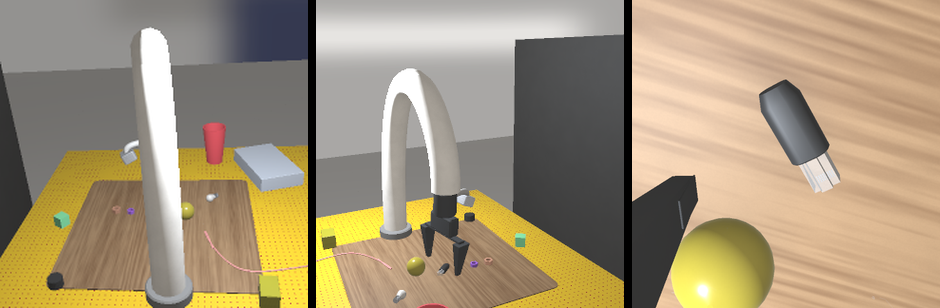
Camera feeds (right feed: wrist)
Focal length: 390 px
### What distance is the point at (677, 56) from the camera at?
0.155 m

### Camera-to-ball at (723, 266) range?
0.148 m

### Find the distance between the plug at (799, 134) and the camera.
0.151 m

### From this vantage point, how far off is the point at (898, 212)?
0.173 m

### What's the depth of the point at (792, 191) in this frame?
0.174 m

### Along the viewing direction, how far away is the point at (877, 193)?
0.171 m

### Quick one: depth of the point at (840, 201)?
0.174 m

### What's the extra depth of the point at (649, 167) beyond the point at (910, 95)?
0.024 m

